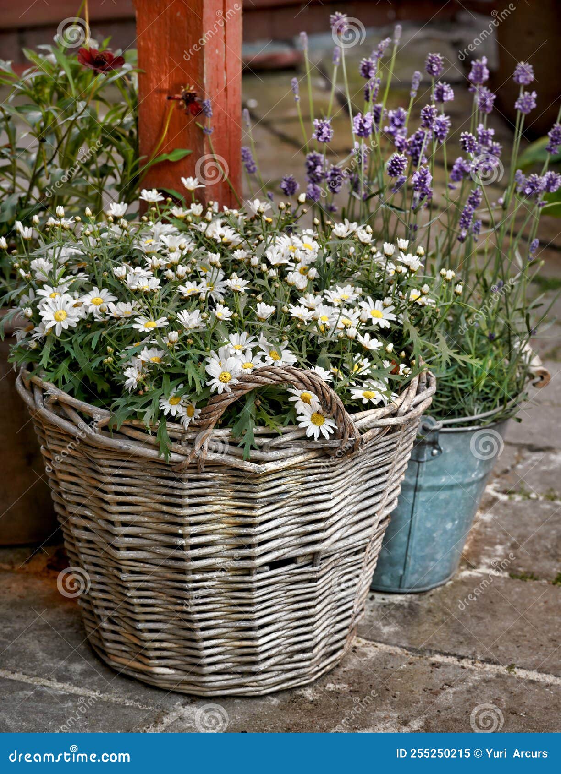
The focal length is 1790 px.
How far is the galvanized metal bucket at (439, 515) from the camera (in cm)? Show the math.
Edges: (469, 418), (405, 593)
True size: about 21.2 cm
Size in the image = sqrt((469 - 405)^2 + (593 - 418)^2) = 186 px
Depth = focal length * true size / size in the image = 1790 * 21.2 / 186 = 204.0 cm
